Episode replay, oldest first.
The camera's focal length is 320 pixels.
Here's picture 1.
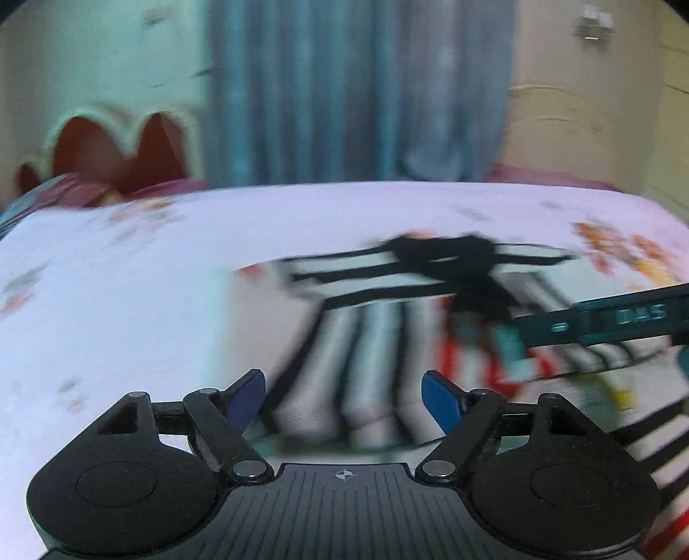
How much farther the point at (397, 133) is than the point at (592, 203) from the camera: 791 mm.
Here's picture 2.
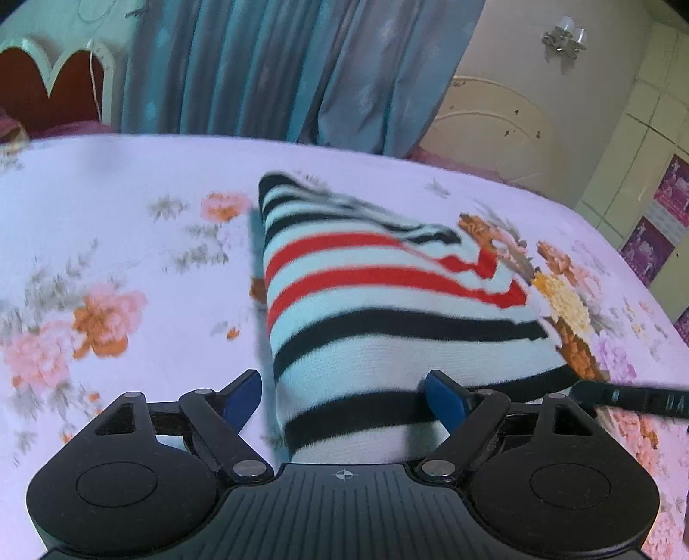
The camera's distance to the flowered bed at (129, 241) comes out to 249 mm.
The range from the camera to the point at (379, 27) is 1033 mm.
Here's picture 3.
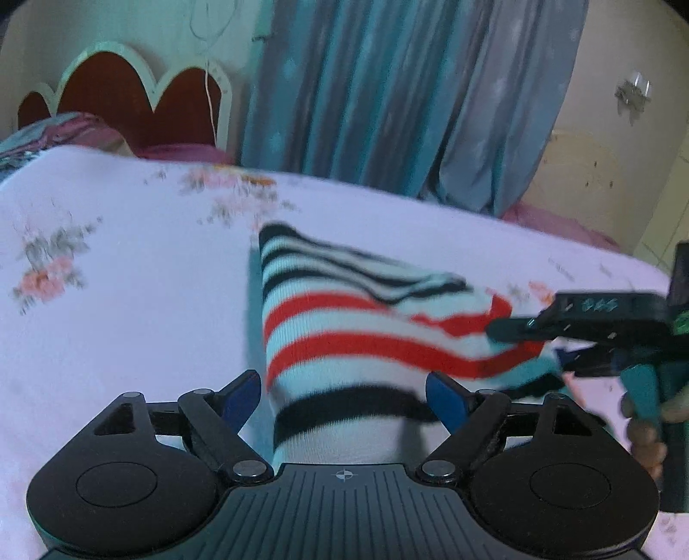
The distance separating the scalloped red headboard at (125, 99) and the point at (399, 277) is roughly 1624 mm.
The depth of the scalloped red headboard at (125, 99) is 1036 mm.
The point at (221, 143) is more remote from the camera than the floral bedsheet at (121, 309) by 1085 mm.
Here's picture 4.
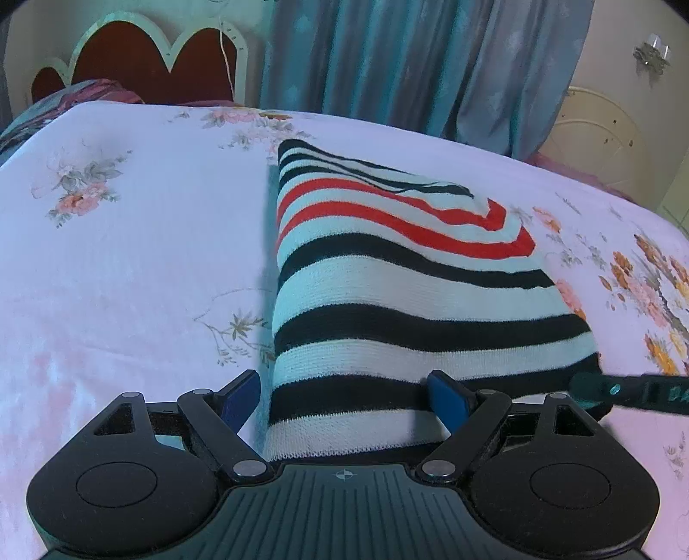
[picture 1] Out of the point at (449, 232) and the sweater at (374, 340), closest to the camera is the sweater at (374, 340).
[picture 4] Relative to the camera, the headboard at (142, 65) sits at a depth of 1006 mm.
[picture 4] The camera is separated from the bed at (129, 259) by 213 mm.
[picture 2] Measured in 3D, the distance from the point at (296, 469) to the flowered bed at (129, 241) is 283 mm.
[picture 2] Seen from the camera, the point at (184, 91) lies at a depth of 1076 mm.
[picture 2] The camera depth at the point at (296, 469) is 61 mm.
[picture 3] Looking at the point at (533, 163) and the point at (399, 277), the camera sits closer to the point at (399, 277).
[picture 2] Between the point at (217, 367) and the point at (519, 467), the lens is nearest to the point at (519, 467).
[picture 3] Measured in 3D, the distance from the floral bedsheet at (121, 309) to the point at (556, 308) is 327 mm.
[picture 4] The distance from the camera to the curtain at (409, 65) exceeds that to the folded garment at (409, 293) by 999 mm.
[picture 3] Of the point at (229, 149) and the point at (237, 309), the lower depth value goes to the point at (237, 309).
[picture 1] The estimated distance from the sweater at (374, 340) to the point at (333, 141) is 1382 mm.
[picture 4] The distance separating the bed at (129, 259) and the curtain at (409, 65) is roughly 1475 mm.
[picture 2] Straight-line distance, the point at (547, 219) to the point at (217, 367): 728 mm.
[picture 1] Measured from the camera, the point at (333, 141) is 1405 mm away.
